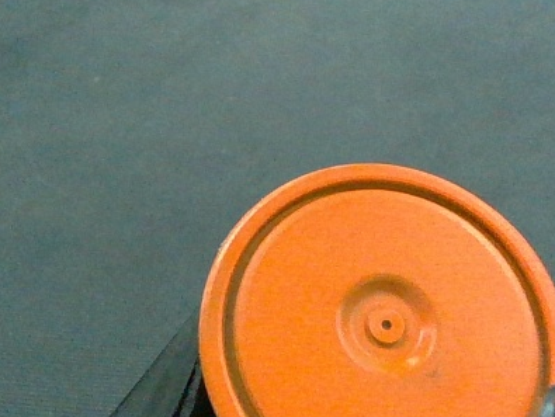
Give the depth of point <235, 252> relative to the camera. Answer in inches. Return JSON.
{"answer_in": 2.8}
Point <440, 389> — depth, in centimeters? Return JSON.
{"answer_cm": 6.6}
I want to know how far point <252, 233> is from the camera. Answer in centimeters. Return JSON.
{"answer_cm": 7.2}
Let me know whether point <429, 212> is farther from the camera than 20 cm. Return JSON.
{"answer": false}
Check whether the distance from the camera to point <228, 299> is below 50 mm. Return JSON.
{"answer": false}
